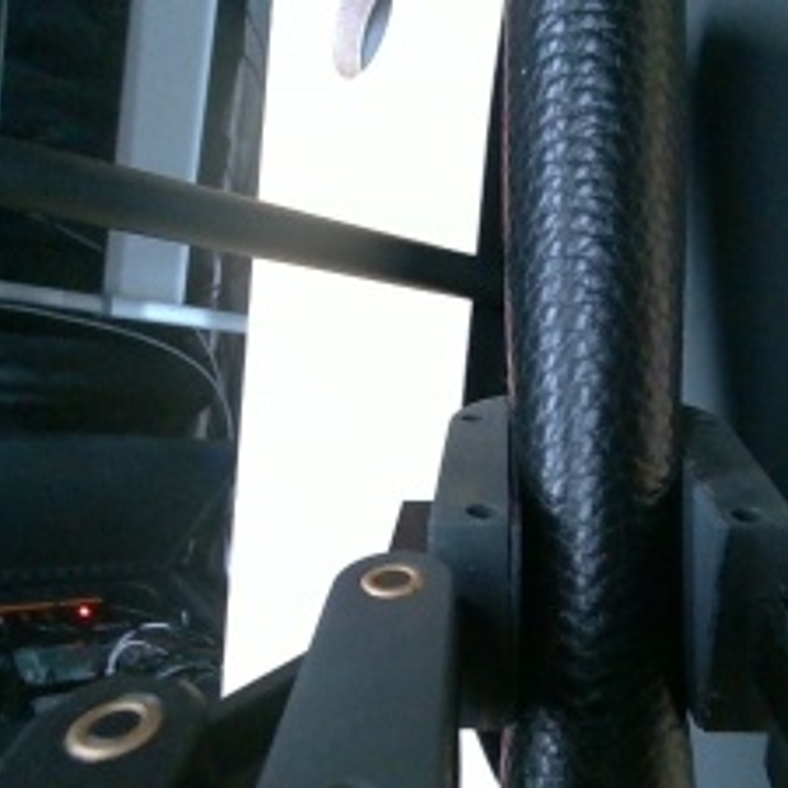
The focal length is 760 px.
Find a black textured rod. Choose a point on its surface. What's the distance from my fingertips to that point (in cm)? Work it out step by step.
Where the fingertips would meet: at (573, 471), depth ≈ 11.4 cm
Black textured rod: at (597, 779), depth ≈ 8.5 cm
Ahead = object depth - fingertip depth = 8.5 - 11.4 = -2.9 cm
Right of the fingertips ≈ 0.0 cm
Down from the fingertips ≈ 3.3 cm
Straight-line distance = √(ahead² + right² + down²) = √((-2.9)² + 0.0² + 3.3²) = 4.4 cm
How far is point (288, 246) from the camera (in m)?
0.159
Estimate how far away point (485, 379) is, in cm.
21.4
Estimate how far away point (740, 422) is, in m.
0.186
